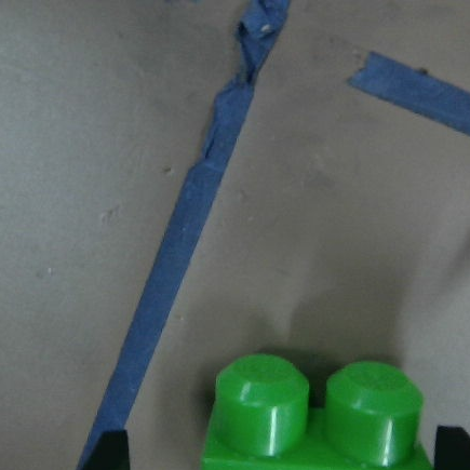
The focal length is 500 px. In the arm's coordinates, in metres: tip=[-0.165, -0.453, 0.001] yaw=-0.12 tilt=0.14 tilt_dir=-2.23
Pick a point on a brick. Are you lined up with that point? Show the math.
Brick: pixel (318, 444)
Spot straight below the gripper: (280, 443)
Gap right in the image ≈ 0.011 m
Gap up in the image ≈ 0.010 m
Image right, in the arm's axes = (cos(yaw), sin(yaw)) = (cos(-0.12), sin(-0.12)) = (0.993, -0.120)
Image up, in the arm's axes = (-sin(yaw), cos(yaw)) = (0.120, 0.993)
Move = gap right · image right + gap up · image up = 0.011 · (0.993, -0.120) + 0.010 · (0.120, 0.993) = (0.012, 0.009) m
New position = tip + move = (-0.165, -0.453) + (0.012, 0.009) = (-0.153, -0.444) m
Distance to move = √(0.012² + 0.009²) = 0.015 m
Lined up (within 0.02 m)? 0.015 < 0.02, so yes
